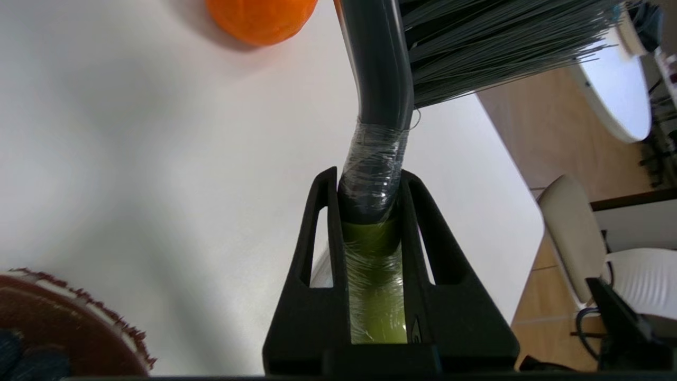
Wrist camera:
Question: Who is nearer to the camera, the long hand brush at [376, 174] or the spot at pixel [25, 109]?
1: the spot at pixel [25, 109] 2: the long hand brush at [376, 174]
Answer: 2

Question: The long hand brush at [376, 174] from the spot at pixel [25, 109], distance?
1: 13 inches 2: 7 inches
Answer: 2

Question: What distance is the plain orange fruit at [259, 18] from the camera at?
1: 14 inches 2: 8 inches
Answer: 2

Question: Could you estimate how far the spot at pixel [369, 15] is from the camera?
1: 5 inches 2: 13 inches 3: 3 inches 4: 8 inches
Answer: 3

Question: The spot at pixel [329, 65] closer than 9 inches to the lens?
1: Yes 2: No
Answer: 2

